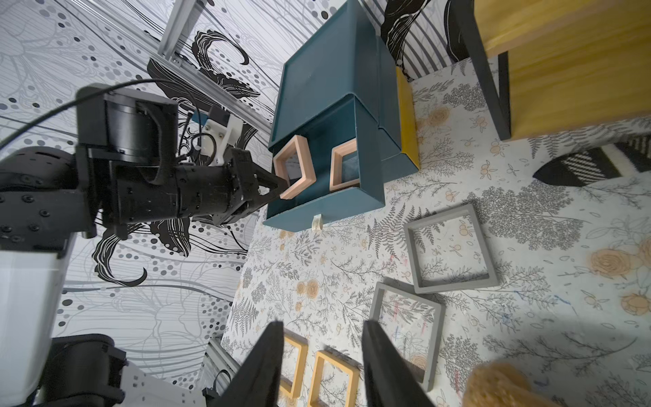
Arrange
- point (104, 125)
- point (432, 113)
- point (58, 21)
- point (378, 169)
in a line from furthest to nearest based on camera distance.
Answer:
point (58, 21) → point (432, 113) → point (378, 169) → point (104, 125)

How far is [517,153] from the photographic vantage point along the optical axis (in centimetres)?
33.6

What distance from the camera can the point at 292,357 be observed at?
504 millimetres

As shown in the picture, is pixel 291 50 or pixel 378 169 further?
pixel 291 50

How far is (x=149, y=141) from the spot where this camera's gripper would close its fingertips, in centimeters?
24.3

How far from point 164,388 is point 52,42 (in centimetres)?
75.3

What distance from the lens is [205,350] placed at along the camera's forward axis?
2.532 ft

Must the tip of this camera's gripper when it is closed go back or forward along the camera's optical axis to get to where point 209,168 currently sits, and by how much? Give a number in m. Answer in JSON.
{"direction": "forward", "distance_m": 0.185}

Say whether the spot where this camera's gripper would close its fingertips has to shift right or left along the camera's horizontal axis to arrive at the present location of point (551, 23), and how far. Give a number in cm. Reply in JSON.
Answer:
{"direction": "right", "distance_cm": 20.4}

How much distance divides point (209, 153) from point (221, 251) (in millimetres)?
591

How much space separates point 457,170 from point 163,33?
0.80 meters

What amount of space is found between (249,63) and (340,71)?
445mm

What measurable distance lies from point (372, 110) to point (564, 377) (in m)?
0.36

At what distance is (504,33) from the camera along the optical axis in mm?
225

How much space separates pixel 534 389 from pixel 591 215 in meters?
0.20

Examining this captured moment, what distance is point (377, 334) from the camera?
84 millimetres

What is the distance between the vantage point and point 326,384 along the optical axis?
16.84 inches

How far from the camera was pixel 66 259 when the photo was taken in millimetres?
237

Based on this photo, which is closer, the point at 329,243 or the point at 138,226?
the point at 329,243

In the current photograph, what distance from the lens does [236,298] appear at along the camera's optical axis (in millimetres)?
743

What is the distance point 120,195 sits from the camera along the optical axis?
0.730 feet

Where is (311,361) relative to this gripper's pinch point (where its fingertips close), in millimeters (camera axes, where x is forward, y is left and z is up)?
(371, 22, -252)

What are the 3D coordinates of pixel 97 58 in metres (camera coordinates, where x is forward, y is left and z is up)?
(0.585, 0.578, 0.349)

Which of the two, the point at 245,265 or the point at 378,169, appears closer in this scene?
the point at 378,169

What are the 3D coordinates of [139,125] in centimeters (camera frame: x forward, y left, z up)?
(21.8, 17.5, 7.0)

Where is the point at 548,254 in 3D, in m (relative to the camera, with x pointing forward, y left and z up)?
(0.281, -0.279, -0.058)

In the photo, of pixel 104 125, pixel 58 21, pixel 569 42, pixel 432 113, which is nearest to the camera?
pixel 104 125
